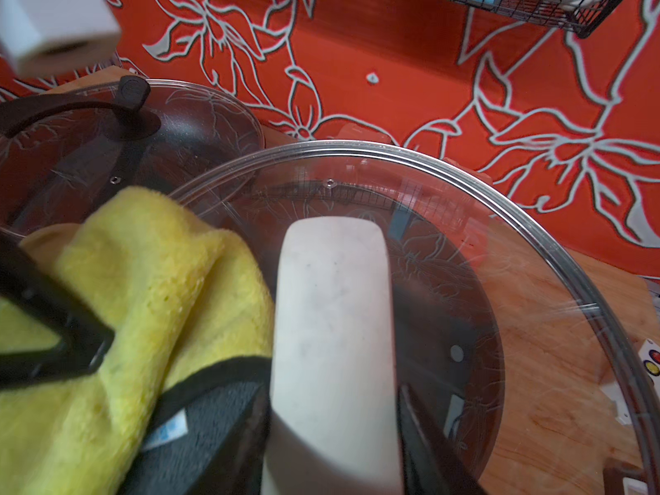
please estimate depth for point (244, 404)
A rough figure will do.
10 centimeters

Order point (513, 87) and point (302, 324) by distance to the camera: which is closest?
point (302, 324)

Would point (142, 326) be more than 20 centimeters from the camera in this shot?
no

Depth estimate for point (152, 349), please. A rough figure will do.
10 centimeters

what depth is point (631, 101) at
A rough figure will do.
33 centimeters

